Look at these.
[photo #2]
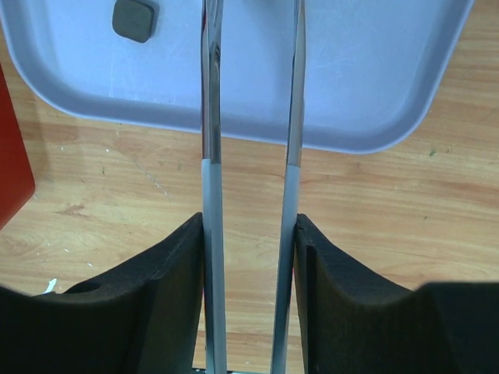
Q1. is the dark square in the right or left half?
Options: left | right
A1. left

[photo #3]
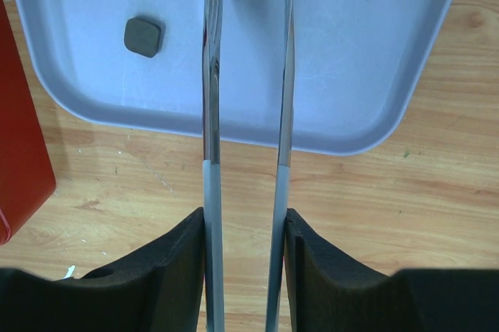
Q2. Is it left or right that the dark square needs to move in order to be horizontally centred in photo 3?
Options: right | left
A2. right

